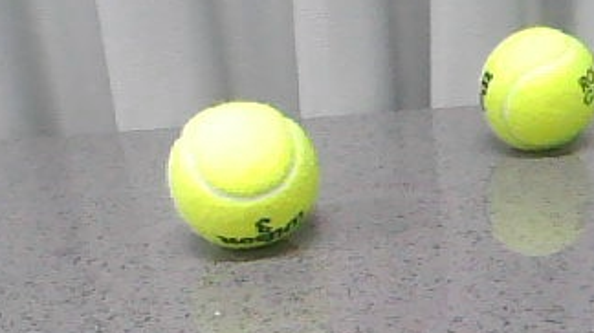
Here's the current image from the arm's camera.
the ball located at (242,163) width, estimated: 2.6 in
